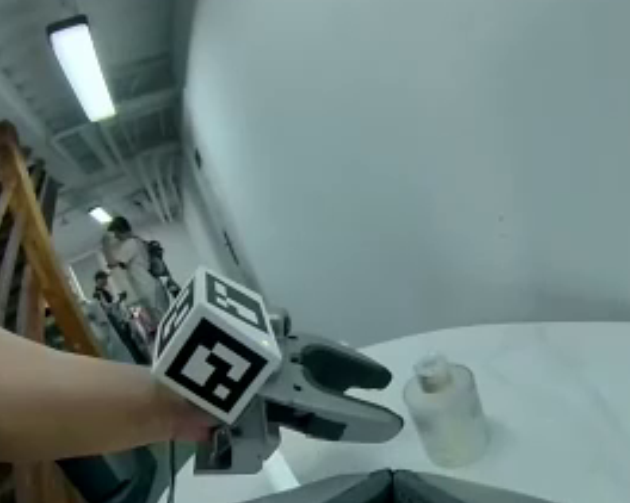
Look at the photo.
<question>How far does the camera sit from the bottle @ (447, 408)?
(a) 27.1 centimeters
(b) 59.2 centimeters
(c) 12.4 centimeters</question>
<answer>(a) 27.1 centimeters</answer>
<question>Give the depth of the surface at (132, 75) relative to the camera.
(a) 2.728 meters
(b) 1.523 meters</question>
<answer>(a) 2.728 meters</answer>
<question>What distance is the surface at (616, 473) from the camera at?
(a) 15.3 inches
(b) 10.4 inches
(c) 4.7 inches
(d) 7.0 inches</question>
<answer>(d) 7.0 inches</answer>
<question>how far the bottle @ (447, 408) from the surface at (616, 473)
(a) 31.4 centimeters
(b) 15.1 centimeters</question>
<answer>(b) 15.1 centimeters</answer>
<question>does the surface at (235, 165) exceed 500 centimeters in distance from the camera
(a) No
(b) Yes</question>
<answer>(a) No</answer>
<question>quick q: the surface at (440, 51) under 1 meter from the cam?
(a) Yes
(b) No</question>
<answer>(a) Yes</answer>
